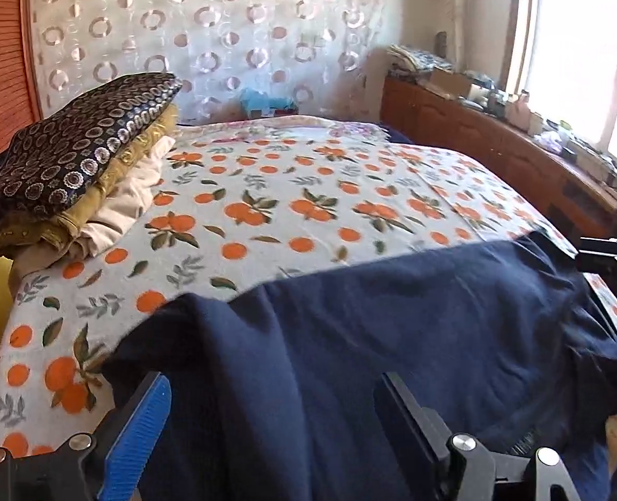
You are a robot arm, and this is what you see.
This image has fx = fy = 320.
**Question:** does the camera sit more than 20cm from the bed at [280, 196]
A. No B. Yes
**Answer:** B. Yes

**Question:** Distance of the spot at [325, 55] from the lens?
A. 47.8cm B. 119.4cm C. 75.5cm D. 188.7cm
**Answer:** D. 188.7cm

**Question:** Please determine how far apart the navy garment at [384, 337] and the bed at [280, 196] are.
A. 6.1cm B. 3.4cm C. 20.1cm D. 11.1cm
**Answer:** C. 20.1cm

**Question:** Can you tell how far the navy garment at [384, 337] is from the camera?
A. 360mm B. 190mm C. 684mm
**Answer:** B. 190mm

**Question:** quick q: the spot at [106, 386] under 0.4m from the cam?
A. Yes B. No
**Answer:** A. Yes

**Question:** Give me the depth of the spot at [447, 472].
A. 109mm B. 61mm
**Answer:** B. 61mm

